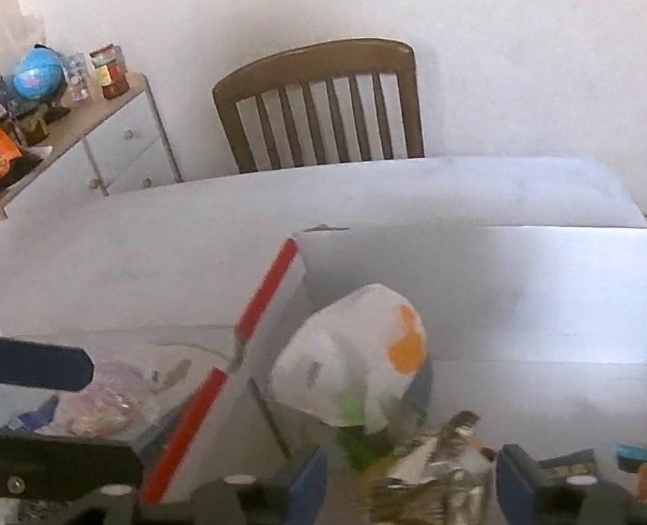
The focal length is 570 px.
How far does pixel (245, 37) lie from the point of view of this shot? The camera is 50.5 inches from pixel (245, 37).
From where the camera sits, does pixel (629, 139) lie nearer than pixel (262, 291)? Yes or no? no
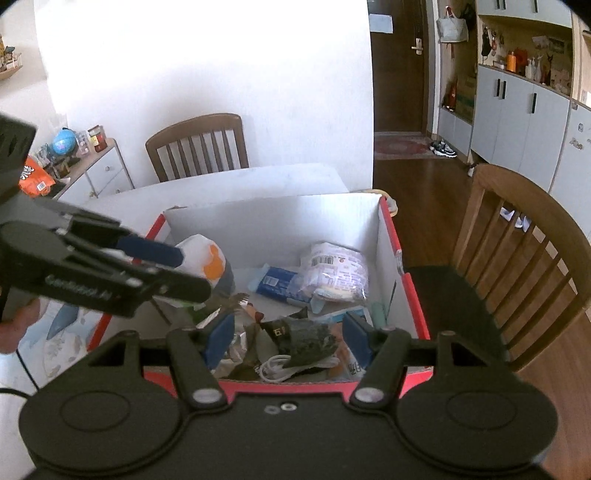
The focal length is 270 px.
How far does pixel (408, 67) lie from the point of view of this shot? The camera is 84.8 inches from pixel (408, 67).
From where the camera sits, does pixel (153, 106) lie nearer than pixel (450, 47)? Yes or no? yes
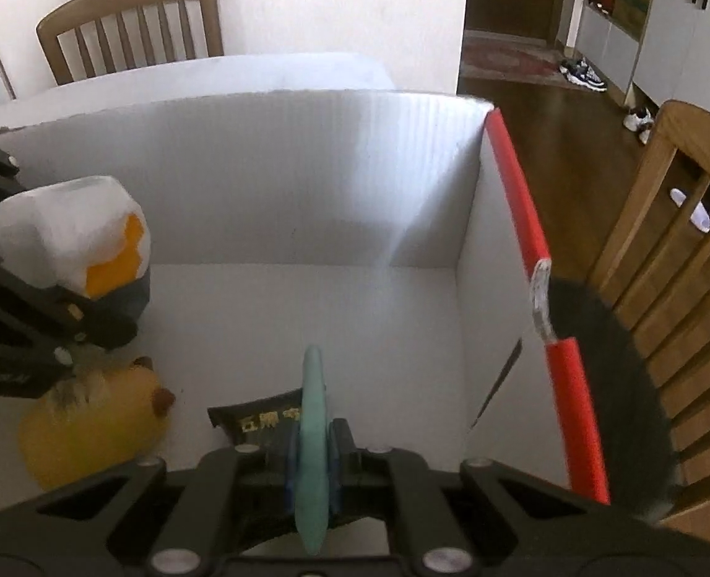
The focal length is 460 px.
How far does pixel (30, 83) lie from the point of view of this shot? The camera is 39.5 inches from pixel (30, 83).
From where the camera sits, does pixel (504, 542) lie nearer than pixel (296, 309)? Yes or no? yes
